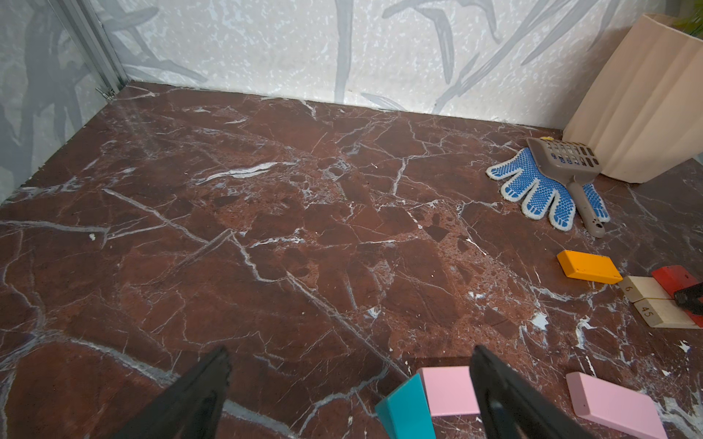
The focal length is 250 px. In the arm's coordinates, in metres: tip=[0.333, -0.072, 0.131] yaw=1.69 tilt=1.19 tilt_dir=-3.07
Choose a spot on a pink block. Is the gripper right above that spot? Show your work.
Pink block: pixel (450, 394)
Going straight down, the gripper lands at: (326, 404)
Offset right in the image ≈ 0.093 m
Offset up in the image ≈ 0.005 m
Image right, in the arm's axes = (cos(yaw), sin(yaw)) = (cos(1.69), sin(1.69)) = (-0.119, 0.993)
Image up, in the arm's axes = (-sin(yaw), cos(yaw)) = (-0.993, -0.119)
Move = offset right × image right + offset up × image up = 0.093 × (-0.119, 0.993) + 0.005 × (-0.993, -0.119) = (-0.016, 0.092) m
Target = tip + move = (0.333, -0.072) + (-0.016, 0.092) = (0.317, 0.020) m
Length of the move = √((-0.016)² + 0.092²) = 0.093 m
Lined up (within 0.02 m)? 0.093 ≥ 0.02, so no
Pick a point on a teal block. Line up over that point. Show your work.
Teal block: pixel (401, 410)
Going straight down, the gripper lands at: (326, 404)
Offset right in the image ≈ 0.048 m
Offset up in the image ≈ -0.006 m
Image right, in the arm's axes = (cos(yaw), sin(yaw)) = (cos(1.69), sin(1.69)) = (-0.119, 0.993)
Image up, in the arm's axes = (-sin(yaw), cos(yaw)) = (-0.993, -0.119)
Move = offset right × image right + offset up × image up = 0.048 × (-0.119, 0.993) + (-0.006) × (-0.993, -0.119) = (0.000, 0.048) m
Target = tip + move = (0.333, -0.072) + (0.000, 0.048) = (0.333, -0.024) m
Length of the move = √(0.000² + 0.048²) = 0.048 m
Lined up before moving (within 0.02 m)? 0.048 ≥ 0.02, so no
